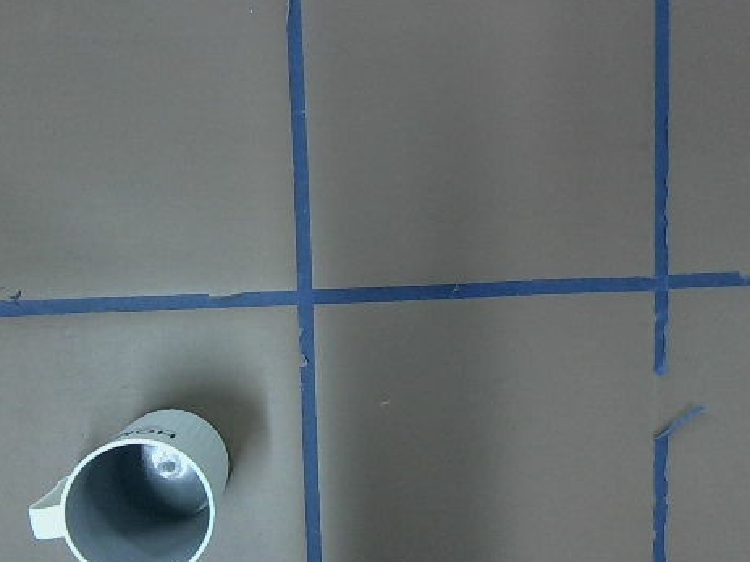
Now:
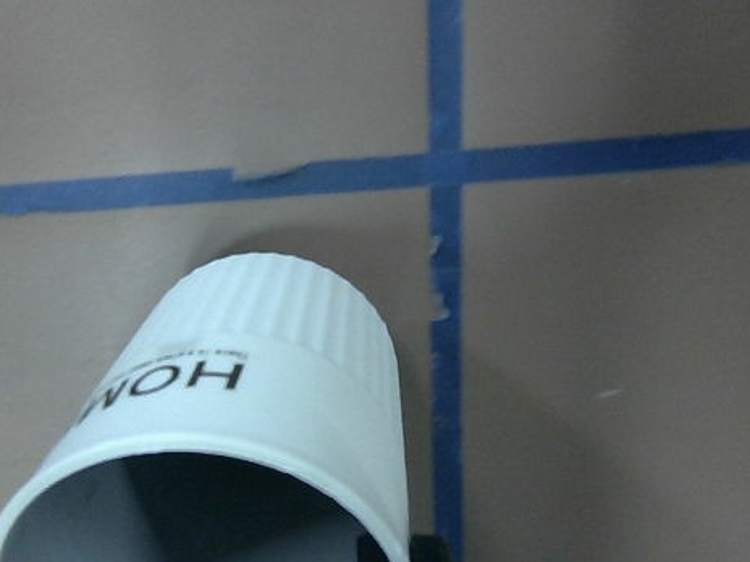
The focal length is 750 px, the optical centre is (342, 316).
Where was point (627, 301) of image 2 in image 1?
[387, 359]
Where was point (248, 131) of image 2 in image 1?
[216, 277]
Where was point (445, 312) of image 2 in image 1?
[305, 363]
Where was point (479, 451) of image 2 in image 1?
[321, 434]
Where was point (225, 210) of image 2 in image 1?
[202, 313]
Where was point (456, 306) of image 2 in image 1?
[310, 360]
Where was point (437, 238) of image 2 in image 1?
[301, 328]
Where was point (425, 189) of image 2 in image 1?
[296, 306]
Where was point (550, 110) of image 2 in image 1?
[350, 274]
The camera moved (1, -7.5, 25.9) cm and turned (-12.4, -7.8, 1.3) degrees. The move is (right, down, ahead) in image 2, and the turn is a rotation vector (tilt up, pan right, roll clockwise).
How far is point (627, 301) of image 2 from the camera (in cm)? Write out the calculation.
Match in image 1: (387, 359)
Lens distortion: small
Corrected for the turn = (387, 359) rotated by (12.4, 7.8, -1.3) degrees = (492, 192)
Shift in x = 492 - 627 = -135 px
Pixels from centre = 492 - 342 = 150 px
Depth = (focal length * move right - pixels from centre * move ahead) / shift = (750 * 1 - 150 * 25.9) / (-135) = (750 - 3885) / (-135) = -3135 / (-135) = 23.2 cm
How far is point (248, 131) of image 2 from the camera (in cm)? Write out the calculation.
Match in image 1: (216, 277)
Lens distortion: small
Corrected for the turn = (216, 277) rotated by (12.4, 7.8, -1.3) degrees = (314, 113)
Shift in x = 314 - 248 = 66 px
Pixels from centre = 314 - 342 = -28 px
Depth = (focal length * move right - pixels from centre * move ahead) / shift = (750 * 1 - (-28) * 25.9) / 66 = (750 - (-725.2)) / 66 = 1475.2 / 66 = 22.4 cm
